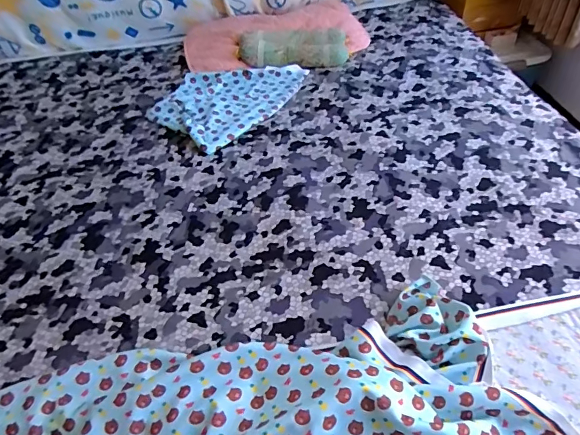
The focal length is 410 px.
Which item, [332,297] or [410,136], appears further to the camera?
[410,136]

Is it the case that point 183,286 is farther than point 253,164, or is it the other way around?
point 253,164

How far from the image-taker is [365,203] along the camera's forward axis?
38.32 inches

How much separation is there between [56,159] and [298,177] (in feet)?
2.45

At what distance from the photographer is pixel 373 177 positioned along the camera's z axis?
3.372ft

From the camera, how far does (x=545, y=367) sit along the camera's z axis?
0.65 m

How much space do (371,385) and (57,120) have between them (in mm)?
1350

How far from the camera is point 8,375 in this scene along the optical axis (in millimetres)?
800

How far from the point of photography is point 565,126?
1102 mm

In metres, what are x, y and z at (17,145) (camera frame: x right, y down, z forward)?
(-0.843, -0.224, 1.369)

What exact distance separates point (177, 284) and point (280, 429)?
41.0 cm

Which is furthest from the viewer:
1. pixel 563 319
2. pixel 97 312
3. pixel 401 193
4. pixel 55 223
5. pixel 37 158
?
pixel 37 158

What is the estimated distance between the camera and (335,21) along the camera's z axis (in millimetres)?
1624

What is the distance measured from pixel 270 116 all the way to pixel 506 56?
4.481ft

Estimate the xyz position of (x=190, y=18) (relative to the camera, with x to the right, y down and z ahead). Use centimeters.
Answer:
(-41.6, -84.2, 180.0)

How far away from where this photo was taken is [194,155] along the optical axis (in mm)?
1226

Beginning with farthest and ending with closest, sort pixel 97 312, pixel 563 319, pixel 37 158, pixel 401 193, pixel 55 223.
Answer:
pixel 37 158 > pixel 55 223 > pixel 401 193 > pixel 97 312 > pixel 563 319

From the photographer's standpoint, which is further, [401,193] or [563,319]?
[401,193]

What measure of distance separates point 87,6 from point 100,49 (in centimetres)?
17.2

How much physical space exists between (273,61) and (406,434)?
4.254ft

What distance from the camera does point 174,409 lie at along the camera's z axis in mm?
651

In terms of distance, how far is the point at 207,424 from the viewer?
2.068 ft

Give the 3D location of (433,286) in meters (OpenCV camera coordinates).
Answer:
(0.270, 0.130, 0.757)
